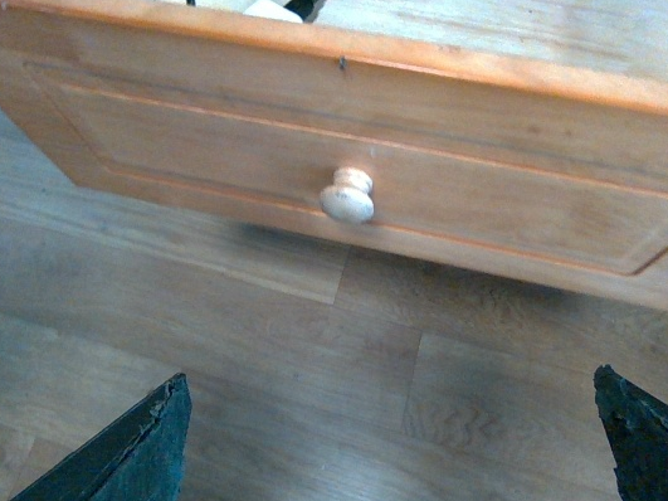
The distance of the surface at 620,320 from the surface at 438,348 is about 20.5 centimeters.
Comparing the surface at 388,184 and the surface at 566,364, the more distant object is the surface at 566,364.
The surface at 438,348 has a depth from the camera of 53.4 centimeters.
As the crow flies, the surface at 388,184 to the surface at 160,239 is 44.9 centimeters.
